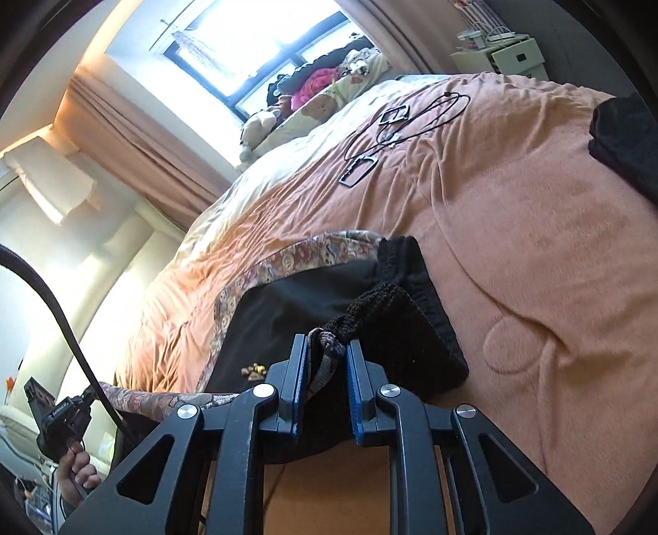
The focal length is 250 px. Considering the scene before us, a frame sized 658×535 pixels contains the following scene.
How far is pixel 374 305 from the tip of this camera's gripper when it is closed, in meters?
0.04

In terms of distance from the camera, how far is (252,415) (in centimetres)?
6.8

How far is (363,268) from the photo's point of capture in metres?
0.30

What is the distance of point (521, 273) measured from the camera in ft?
0.58

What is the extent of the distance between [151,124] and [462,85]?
1836 mm

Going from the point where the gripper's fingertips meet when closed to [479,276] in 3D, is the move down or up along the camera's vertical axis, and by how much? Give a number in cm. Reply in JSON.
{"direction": "up", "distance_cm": 4.5}

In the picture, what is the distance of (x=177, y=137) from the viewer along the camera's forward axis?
1.39m

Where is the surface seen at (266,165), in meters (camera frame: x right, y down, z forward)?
(-0.283, -0.574, 1.151)

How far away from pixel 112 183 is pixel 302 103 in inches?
60.08

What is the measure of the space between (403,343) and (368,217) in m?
0.28

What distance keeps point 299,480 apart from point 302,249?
31.9 cm

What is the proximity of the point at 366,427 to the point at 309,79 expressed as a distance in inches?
73.54

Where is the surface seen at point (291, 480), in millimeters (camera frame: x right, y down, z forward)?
(-37, 210, 231)

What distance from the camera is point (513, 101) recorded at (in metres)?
0.26

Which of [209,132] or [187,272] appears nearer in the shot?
[187,272]

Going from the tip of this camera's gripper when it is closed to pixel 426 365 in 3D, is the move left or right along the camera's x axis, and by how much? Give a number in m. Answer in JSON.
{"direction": "right", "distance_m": 0.063}

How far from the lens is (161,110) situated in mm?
1241

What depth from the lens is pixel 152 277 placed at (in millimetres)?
1380

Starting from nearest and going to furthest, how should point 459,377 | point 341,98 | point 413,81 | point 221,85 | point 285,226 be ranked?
point 459,377, point 285,226, point 413,81, point 341,98, point 221,85

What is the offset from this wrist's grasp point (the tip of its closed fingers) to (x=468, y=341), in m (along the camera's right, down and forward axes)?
(0.112, 0.007, 0.059)

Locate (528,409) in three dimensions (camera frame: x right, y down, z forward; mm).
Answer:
(134, 81, 123)

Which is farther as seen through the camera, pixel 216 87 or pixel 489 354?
pixel 216 87

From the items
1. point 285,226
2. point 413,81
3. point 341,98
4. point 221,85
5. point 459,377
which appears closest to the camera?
point 459,377

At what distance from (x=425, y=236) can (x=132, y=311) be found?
147.2cm

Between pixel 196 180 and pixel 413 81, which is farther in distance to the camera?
pixel 196 180

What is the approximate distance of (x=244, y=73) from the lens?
1494 mm

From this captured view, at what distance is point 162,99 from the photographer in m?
1.22
